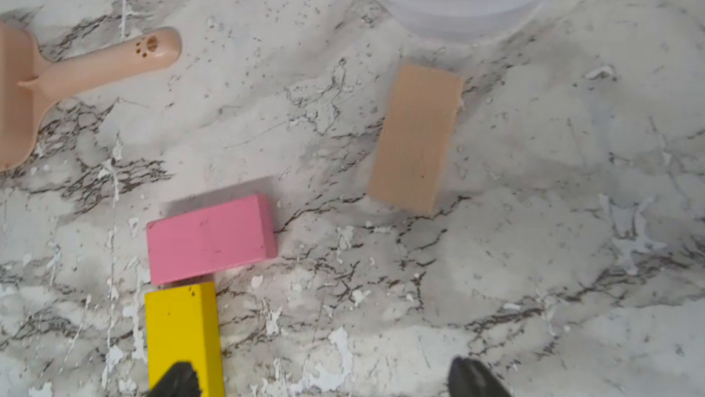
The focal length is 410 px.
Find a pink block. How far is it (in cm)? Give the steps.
Pixel: (218, 238)
Edges: (148, 257), (272, 224)
Apparent size = √((272 - 148)² + (257 - 224)²) = 128 px
Real size ≈ 6.3 cm
Depth = focal length · real size / apparent size = 410 · 6.3 / 128 = 20.2 cm
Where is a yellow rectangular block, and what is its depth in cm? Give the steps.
Pixel: (181, 310)
Edges: (148, 364), (221, 358)
Apparent size = √((221 - 148)² + (364 - 358)²) = 73 px
Real size ≈ 3.3 cm
Depth = focal length · real size / apparent size = 410 · 3.3 / 73 = 18.5 cm
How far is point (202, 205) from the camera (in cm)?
21.7
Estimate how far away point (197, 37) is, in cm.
23.7
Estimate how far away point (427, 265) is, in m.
0.186
